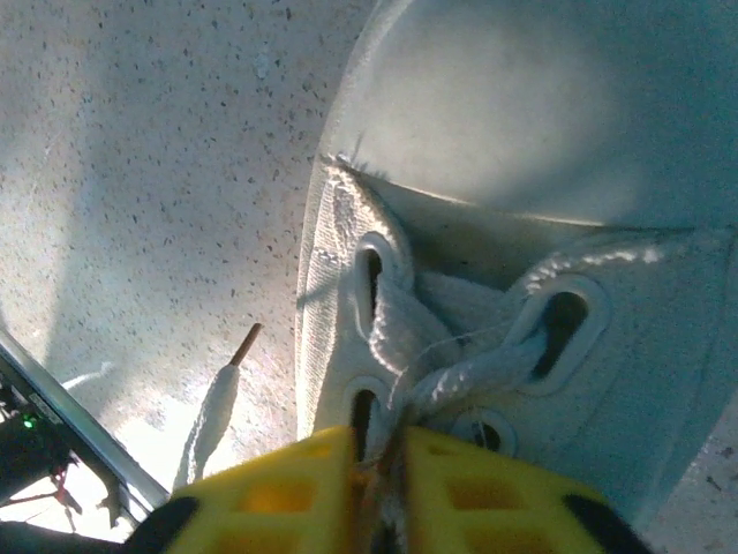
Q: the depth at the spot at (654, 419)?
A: About 7.1 centimeters.
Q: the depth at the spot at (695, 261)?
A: About 6.5 centimeters.
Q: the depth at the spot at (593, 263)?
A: About 6.8 centimeters.
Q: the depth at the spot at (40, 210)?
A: About 28.5 centimeters.
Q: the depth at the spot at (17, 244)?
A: About 32.2 centimeters.
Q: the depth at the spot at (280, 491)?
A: About 7.2 centimeters.
